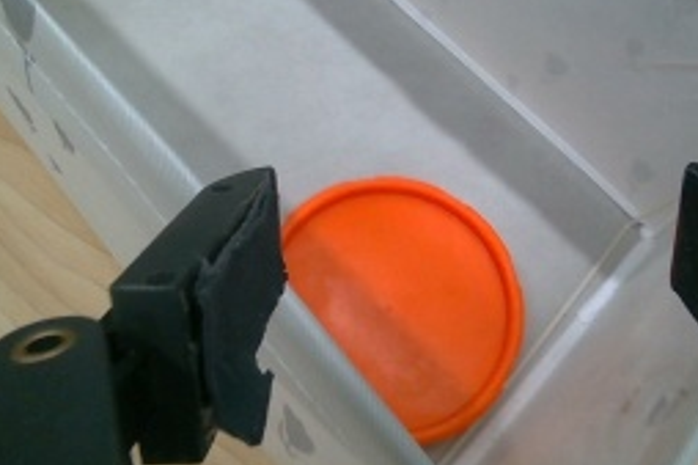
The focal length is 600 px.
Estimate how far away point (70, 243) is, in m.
0.323
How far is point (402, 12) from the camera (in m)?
0.471
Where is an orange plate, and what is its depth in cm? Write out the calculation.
Position in the image: (397, 257)
Edges: (335, 186), (498, 390)
Size in the image = sqrt((498 - 335)**2 + (390 - 186)**2) = 261 px
True size ~ 15.1 cm
Distance from the camera = focal length * true size / size in the image = 600 * 15.1 / 261 = 34.7 cm
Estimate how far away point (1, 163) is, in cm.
33.6
